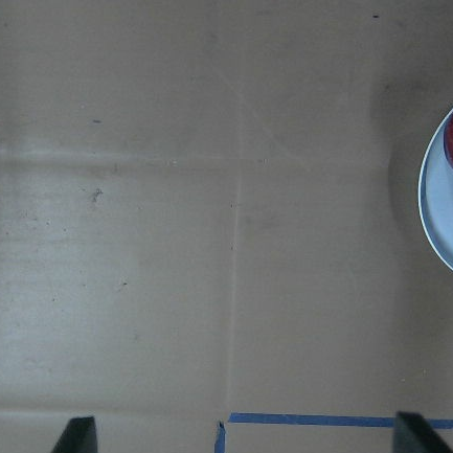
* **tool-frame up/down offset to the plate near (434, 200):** 72 millimeters up.
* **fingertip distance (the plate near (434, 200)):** 324 millimeters.
